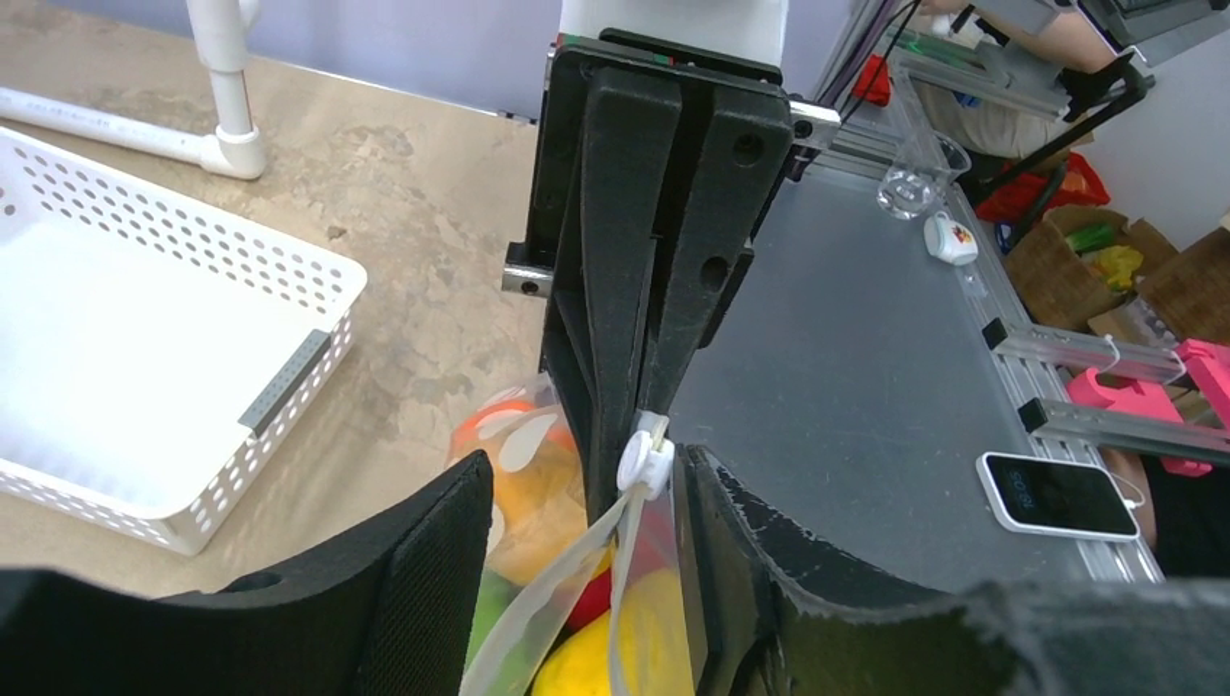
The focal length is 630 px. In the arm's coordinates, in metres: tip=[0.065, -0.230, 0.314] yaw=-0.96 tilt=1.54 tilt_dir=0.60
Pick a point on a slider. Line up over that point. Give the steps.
Slider: at (643, 464)
Spot straight below the gripper: below the image
Error right in the image ≈ 0.014 m
Error up in the image ≈ 0.000 m
Image right, in the arm's axes = (cos(yaw), sin(yaw)) = (cos(-0.96), sin(-0.96)) = (0.574, -0.819)
Image up, in the arm's axes = (-sin(yaw), cos(yaw)) = (0.819, 0.574)
Move = error right * image right + error up * image up = 0.014 * (0.574, -0.819) + 0.000 * (0.819, 0.574) = (0.008, -0.011) m
Target = tip + move = (0.065, -0.230) + (0.008, -0.011) = (0.073, -0.241) m
Distance to move = sqrt(0.008^2 + (-0.011)^2) = 0.014 m
Lined up to begin with (within 0.02 m)? 0.014 < 0.02, so yes
